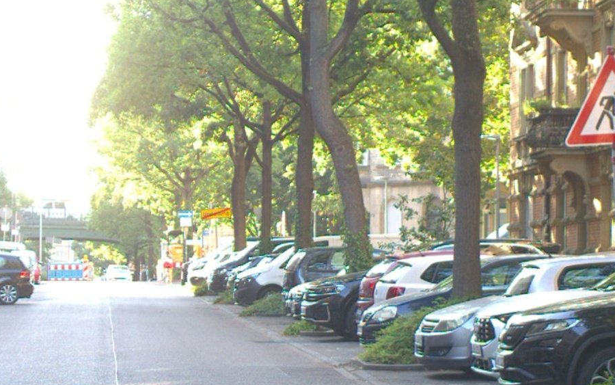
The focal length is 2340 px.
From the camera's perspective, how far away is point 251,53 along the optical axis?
59.2 m

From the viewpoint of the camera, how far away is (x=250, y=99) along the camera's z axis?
6677cm

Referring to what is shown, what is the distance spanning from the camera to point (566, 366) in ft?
63.6

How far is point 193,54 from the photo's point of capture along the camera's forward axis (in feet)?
209

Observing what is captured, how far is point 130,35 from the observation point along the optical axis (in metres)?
69.3

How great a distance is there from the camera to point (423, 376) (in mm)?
28175

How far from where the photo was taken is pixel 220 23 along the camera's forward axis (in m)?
56.3
